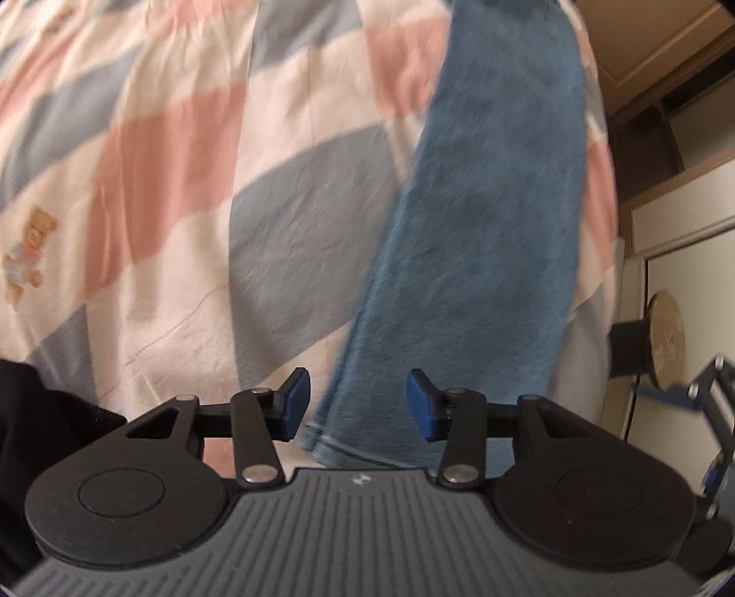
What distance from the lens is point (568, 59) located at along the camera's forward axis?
1.270 feet

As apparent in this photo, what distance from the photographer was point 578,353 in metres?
0.269

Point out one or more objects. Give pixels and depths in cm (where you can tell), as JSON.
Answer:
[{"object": "checked quilt", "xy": [161, 160], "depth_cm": 21.6}, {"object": "round stand", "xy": [666, 340]}, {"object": "leg hem", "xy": [321, 441], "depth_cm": 18.6}]

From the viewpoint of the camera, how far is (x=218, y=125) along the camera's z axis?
24.1 cm

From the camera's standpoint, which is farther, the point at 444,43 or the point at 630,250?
the point at 630,250

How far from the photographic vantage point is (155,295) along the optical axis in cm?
20.1

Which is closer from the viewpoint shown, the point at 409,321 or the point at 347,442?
the point at 347,442

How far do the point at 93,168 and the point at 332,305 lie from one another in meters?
0.218

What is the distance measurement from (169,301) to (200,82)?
0.664 feet

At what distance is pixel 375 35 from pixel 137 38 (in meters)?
0.269

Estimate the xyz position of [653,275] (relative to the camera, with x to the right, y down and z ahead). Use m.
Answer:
(1.208, -0.071, 1.039)

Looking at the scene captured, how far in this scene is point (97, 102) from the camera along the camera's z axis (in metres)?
0.205

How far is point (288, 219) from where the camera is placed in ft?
0.741

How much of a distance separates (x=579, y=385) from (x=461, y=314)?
0.502 feet

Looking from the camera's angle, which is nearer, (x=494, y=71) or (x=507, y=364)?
(x=507, y=364)

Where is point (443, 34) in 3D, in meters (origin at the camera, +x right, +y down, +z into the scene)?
(0.096, -0.306, 0.314)

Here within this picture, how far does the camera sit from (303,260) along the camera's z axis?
0.220m

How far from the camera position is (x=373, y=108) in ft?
0.893
